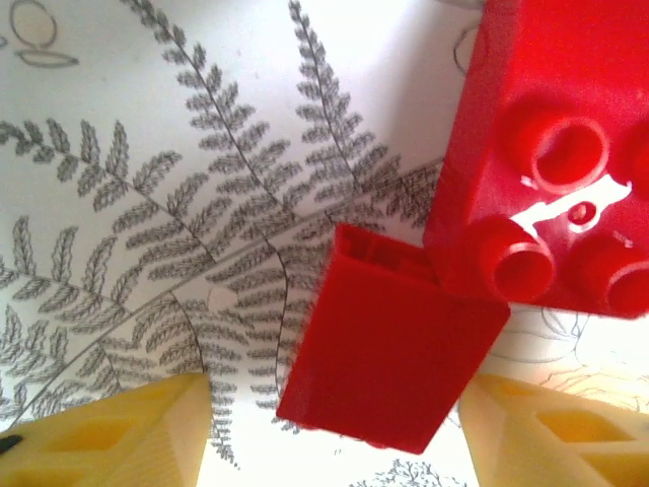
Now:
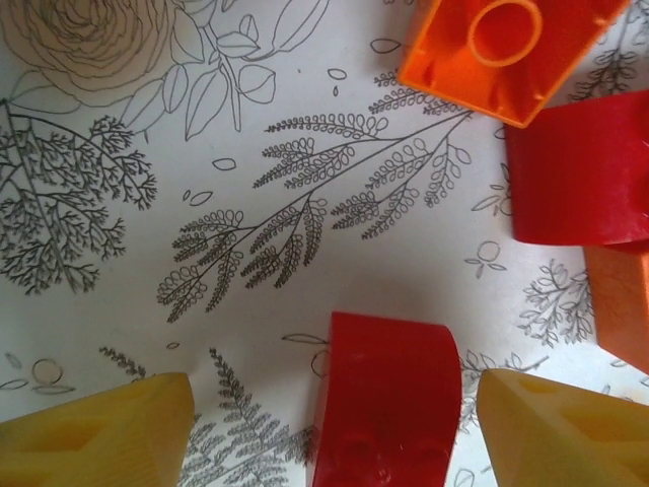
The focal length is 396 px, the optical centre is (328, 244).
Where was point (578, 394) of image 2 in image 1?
on the gripper
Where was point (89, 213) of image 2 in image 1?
out of view
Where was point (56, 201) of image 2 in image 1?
out of view
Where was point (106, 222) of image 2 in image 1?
out of view
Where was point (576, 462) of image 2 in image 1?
on the gripper
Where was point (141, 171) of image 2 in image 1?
out of view
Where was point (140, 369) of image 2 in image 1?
[177, 33]
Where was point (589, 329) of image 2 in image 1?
out of view
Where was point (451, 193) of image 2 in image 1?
out of view
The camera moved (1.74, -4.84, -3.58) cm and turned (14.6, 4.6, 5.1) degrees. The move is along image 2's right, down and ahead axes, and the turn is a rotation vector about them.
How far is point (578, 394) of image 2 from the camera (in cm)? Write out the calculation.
Match in image 1: it moves with the camera, so can't triangulate
Depth by eye ≈ 7.5 cm
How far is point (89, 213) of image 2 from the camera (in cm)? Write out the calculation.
Match in image 1: out of view, so can't triangulate
Depth by eye ≈ 9.6 cm
